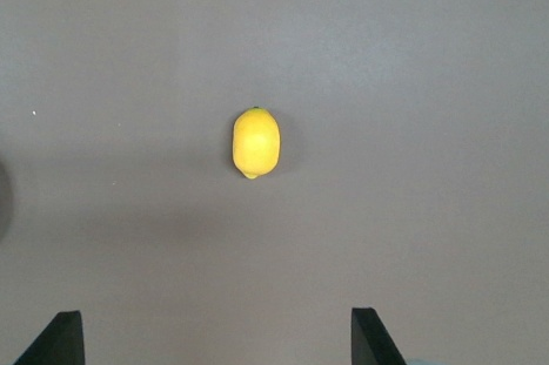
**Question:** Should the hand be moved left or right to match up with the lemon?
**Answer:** right

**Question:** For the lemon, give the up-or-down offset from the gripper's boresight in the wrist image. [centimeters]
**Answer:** 2.2 centimeters up

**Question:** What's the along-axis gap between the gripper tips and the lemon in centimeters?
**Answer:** 39.9 centimeters

